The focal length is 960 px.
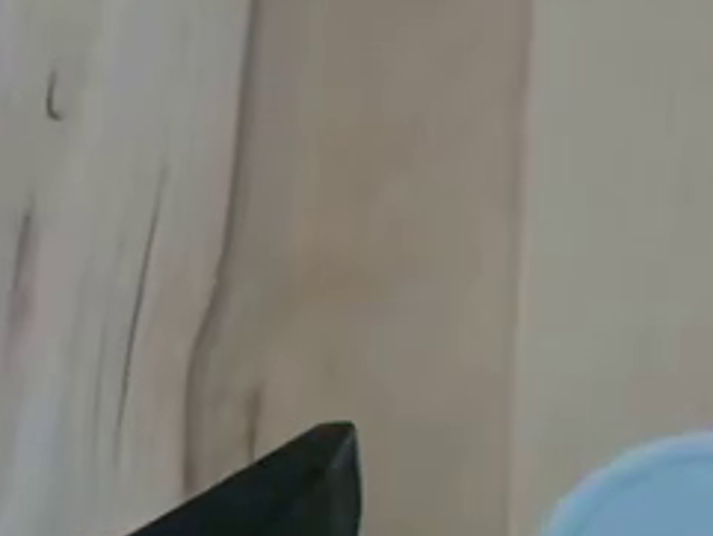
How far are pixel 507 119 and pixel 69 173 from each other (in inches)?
3.33

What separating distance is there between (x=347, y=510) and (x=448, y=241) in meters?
0.079

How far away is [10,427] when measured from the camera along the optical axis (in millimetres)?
184

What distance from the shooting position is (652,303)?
0.517 ft

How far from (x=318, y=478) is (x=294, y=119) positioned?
107 mm

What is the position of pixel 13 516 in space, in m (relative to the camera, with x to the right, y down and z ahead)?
(-0.058, 0.043, 0.179)

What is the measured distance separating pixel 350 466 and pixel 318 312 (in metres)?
0.074

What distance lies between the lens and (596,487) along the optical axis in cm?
8.2

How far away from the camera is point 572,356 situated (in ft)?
0.521

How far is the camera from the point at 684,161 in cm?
16.3

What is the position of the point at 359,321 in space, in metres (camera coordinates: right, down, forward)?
(0.001, 0.009, 0.172)

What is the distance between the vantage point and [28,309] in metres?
0.191

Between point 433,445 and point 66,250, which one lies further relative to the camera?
point 66,250

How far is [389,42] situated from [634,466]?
12.3 centimetres

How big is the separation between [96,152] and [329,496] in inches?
4.77

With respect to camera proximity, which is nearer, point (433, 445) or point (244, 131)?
point (433, 445)

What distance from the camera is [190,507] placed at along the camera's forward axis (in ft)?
0.278

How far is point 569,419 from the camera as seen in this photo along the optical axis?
156mm

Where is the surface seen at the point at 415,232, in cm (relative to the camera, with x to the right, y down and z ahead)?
(1.1, -0.6, 17.4)

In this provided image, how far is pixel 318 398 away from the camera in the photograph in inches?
6.68
